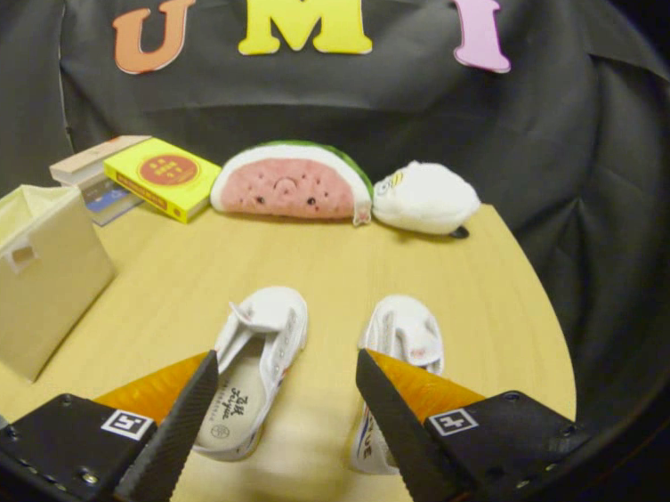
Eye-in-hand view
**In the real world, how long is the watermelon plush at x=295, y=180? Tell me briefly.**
Maybe 263 mm.

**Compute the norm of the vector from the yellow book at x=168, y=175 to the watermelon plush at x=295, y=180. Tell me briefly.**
approx 273 mm

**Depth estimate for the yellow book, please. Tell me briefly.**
Estimated at 544 mm.

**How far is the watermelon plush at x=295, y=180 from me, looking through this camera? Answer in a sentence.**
Its depth is about 472 mm.

